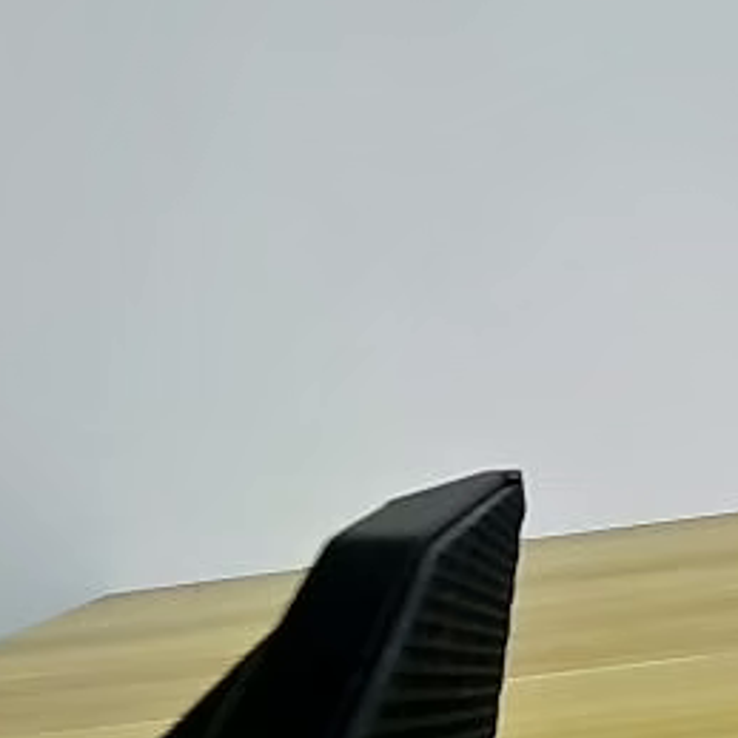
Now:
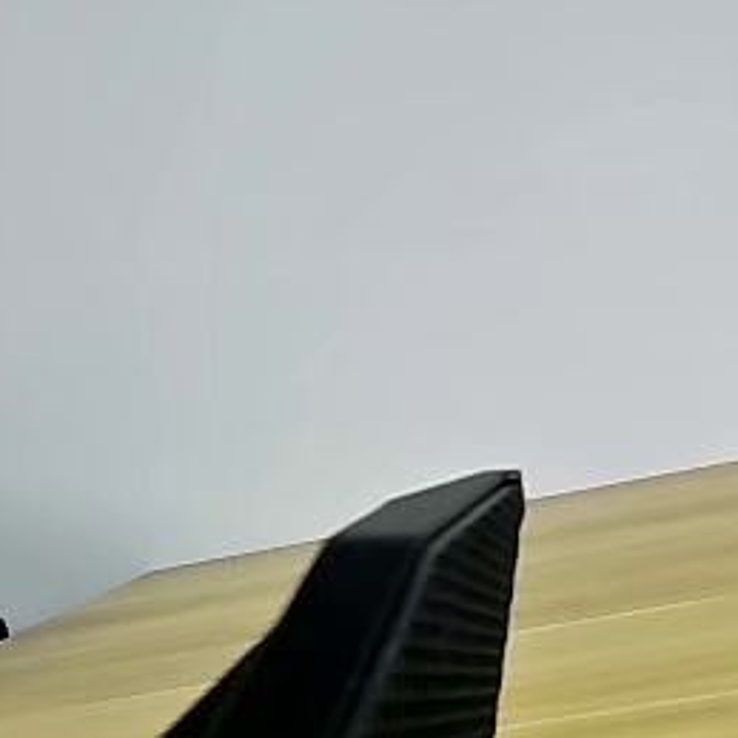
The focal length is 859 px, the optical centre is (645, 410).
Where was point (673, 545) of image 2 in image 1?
[660, 599]
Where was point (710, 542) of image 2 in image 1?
[698, 598]
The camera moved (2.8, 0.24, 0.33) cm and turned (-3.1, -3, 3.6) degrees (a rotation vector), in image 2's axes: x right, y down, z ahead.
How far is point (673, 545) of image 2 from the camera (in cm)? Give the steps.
Match in image 1: (660, 599)
Lens distortion: small
With the camera's turn undone = (660, 599) rotated by (3.1, 3, -3.6) degrees = (715, 549)
Disparity in x = 715 - 673 = 42 px
Pixels from centre = 715 - 645 = 70 px
Depth = (focal length * move right - pixels from centre * move ahead) / disparity = (859 * 2.8 - 70 * 0.33) / 42 = (2405.2 - 23.1) / 42 = 2382.1 / 42 = 56.7 cm
